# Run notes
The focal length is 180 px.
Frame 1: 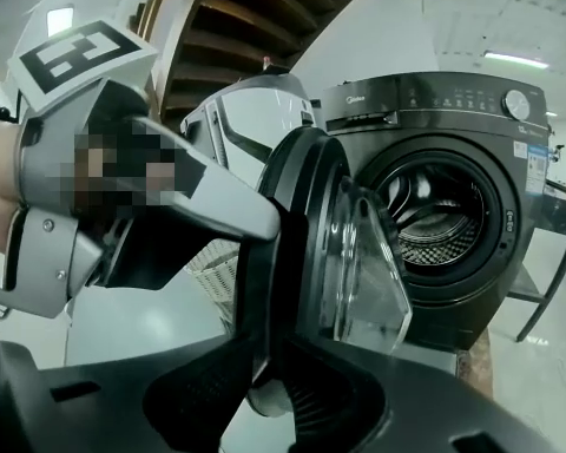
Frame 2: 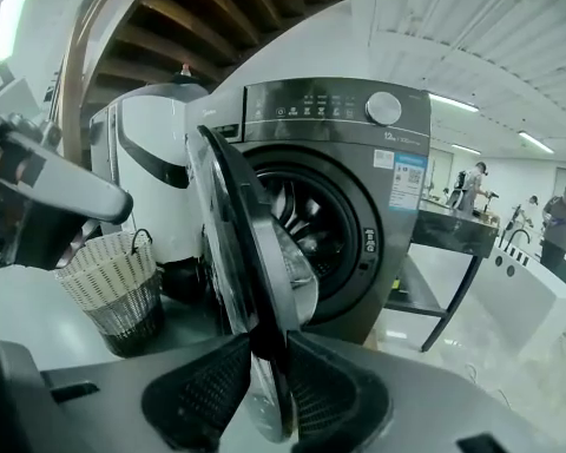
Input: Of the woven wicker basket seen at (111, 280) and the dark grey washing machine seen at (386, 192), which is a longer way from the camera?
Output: The woven wicker basket
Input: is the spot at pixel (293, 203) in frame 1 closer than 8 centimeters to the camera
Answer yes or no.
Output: No
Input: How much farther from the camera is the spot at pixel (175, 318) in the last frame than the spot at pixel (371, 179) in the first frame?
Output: 23.6 centimeters
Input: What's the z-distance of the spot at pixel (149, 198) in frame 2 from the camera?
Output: 63.9 centimeters
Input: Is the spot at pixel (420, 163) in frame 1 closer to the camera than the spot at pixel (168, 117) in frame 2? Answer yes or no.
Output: Yes
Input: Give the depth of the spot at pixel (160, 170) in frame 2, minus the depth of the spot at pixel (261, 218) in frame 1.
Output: 52.8 centimeters
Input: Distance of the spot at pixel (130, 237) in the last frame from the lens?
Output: 68.0 centimeters
